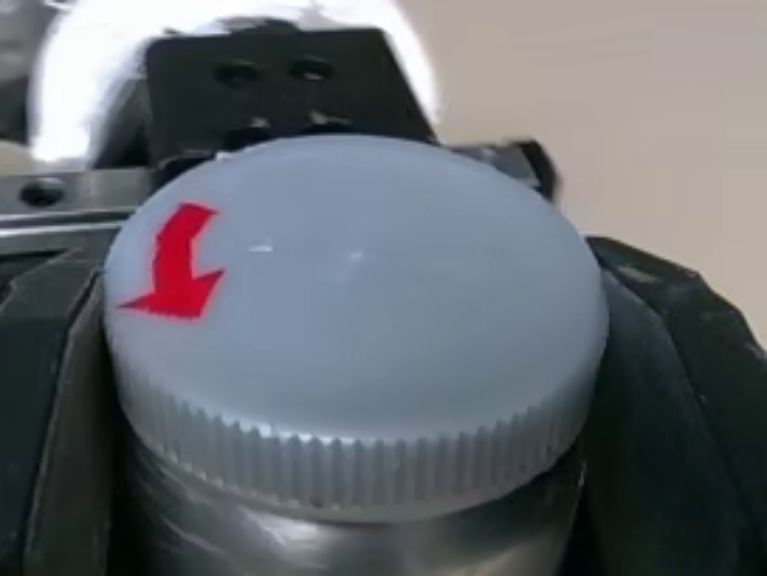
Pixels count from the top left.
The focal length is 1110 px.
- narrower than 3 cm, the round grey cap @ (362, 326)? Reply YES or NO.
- NO.
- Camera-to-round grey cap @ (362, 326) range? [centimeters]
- Somewhere near 10.9 cm.
